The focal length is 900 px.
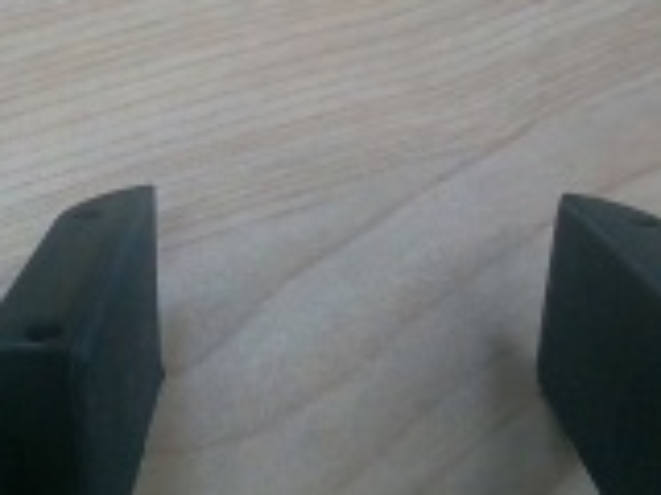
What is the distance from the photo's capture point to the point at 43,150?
0.12 m

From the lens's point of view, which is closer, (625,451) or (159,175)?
(625,451)

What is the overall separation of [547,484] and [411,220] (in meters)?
0.04

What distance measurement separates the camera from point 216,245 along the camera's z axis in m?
0.12

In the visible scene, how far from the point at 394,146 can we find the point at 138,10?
0.149 feet

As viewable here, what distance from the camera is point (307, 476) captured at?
0.10 m

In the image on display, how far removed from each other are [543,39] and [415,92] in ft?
0.07

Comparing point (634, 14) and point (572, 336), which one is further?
point (634, 14)

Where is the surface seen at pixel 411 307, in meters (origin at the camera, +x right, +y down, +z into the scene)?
(0.010, 0.008, 0.116)

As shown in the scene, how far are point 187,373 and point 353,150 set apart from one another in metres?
0.04

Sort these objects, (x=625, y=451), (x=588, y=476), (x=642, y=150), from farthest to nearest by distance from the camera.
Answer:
(x=642, y=150)
(x=588, y=476)
(x=625, y=451)

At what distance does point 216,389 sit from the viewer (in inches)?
4.28

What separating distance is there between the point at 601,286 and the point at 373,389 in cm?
3.4

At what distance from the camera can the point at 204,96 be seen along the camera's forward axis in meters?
0.13

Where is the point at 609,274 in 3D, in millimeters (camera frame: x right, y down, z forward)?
(26, 2, 85)

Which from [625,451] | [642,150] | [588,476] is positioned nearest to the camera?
[625,451]

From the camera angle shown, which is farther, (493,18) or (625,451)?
(493,18)

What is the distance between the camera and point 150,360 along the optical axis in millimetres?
102

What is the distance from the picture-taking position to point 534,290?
11.8cm

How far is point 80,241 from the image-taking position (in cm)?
8.5

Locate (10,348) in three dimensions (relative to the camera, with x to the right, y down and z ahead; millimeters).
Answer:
(-25, 8, 68)

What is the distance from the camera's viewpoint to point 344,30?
13.7 cm
